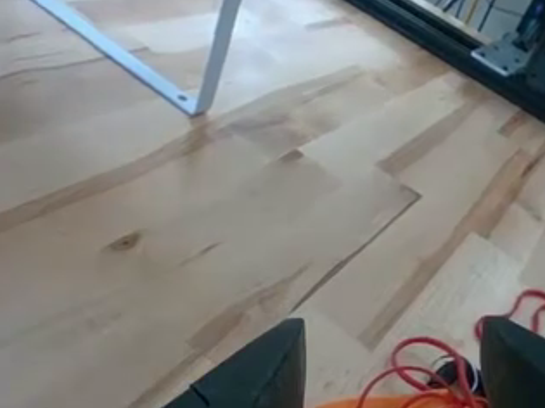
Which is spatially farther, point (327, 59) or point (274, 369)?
point (327, 59)

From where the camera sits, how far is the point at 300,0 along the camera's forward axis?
63.8cm

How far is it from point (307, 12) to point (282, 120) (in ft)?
0.776

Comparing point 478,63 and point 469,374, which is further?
point 478,63

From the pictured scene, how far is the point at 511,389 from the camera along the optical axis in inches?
3.37

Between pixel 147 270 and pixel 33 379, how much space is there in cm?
7.4

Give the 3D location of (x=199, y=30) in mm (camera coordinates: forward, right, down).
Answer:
(504, -60, -149)

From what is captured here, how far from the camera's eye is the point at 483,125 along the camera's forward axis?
53.5cm

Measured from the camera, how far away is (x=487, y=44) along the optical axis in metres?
0.675

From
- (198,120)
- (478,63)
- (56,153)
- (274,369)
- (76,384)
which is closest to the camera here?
(274,369)

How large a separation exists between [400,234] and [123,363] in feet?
0.645

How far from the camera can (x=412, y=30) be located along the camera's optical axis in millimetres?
657

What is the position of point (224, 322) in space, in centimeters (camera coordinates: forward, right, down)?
(26.7, -2.2, 5.6)

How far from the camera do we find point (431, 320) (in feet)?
1.003

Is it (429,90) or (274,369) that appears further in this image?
(429,90)

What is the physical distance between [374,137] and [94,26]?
0.229 metres

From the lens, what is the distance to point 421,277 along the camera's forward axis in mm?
332

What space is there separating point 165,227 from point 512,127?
0.403 m

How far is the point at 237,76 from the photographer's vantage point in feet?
1.506

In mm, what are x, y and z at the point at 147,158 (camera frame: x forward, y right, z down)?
(347, -72, -26)

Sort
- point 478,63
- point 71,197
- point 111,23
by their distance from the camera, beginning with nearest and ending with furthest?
point 71,197 → point 111,23 → point 478,63

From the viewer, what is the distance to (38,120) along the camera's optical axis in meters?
0.345

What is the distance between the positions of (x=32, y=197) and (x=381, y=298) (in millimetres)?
188
